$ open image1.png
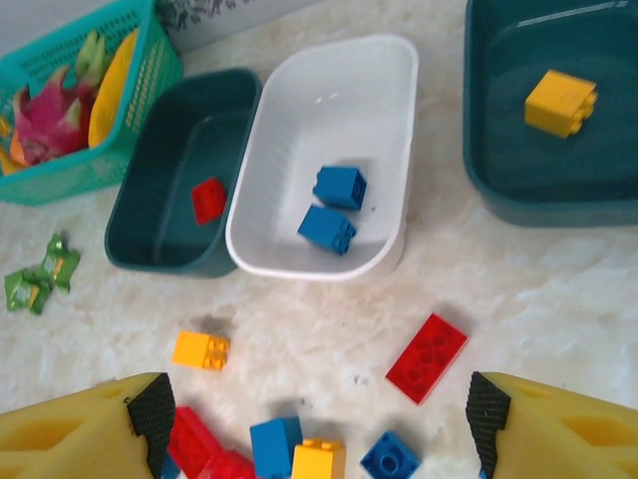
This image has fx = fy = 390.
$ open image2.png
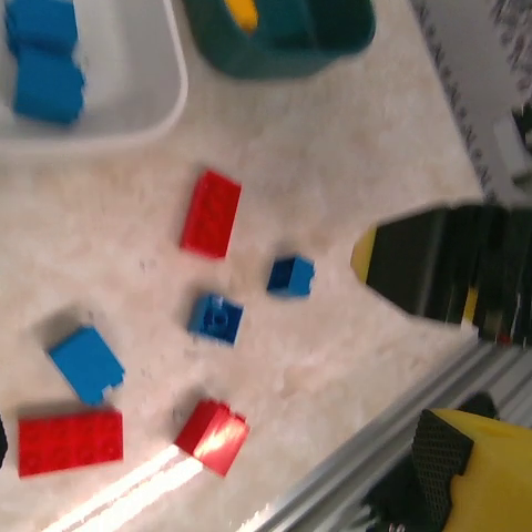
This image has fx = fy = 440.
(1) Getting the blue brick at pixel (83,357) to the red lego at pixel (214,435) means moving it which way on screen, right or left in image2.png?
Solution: right
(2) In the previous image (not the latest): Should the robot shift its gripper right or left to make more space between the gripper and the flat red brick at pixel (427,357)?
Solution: left
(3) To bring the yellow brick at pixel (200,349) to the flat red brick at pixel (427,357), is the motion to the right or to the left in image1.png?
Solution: right
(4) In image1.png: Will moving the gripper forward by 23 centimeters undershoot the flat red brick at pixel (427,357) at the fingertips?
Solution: nope
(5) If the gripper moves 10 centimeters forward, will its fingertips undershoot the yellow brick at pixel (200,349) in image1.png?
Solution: yep
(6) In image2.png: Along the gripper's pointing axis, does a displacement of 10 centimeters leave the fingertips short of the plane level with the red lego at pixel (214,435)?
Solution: yep
